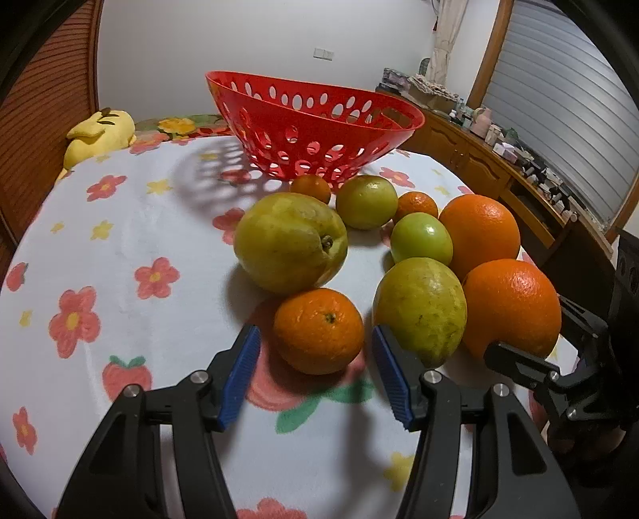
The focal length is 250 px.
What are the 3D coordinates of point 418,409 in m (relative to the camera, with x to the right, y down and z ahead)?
(0.032, 0.046, 0.063)

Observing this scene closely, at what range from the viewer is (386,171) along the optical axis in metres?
0.329

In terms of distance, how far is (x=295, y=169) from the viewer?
0.218 m

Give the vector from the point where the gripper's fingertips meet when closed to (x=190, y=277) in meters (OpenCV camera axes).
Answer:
(-0.085, -0.026, 0.018)

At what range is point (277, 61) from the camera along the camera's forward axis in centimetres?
144.8

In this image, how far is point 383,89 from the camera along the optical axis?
177.6 centimetres

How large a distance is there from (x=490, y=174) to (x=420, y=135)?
2.214 feet

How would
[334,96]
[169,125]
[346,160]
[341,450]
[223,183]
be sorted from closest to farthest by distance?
1. [341,450]
2. [346,160]
3. [223,183]
4. [334,96]
5. [169,125]

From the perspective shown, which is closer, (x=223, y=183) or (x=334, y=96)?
(x=223, y=183)

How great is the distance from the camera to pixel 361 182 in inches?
7.54

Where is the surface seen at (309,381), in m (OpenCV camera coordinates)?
(-0.004, 0.064, 0.124)

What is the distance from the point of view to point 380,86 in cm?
181.0

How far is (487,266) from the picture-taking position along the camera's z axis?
0.424 feet

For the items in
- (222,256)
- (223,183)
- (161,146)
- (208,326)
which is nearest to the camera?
(208,326)

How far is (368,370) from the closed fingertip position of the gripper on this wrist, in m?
0.041

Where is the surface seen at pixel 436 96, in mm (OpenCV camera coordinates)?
(861, -1219, 1315)

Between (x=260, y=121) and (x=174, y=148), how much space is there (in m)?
0.181

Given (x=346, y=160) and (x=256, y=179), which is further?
(x=256, y=179)

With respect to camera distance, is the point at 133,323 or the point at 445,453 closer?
the point at 445,453

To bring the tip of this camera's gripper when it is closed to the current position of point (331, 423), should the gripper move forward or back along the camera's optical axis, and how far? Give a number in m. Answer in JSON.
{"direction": "back", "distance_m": 0.021}

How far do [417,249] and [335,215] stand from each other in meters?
0.076

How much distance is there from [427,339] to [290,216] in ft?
0.288

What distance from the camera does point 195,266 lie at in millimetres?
155

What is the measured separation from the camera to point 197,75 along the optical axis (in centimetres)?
130.3

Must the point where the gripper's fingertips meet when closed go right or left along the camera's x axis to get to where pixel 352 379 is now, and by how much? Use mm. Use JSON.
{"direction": "right", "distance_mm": 20}

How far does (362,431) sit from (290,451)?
40mm

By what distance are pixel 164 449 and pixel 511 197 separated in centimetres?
154.4
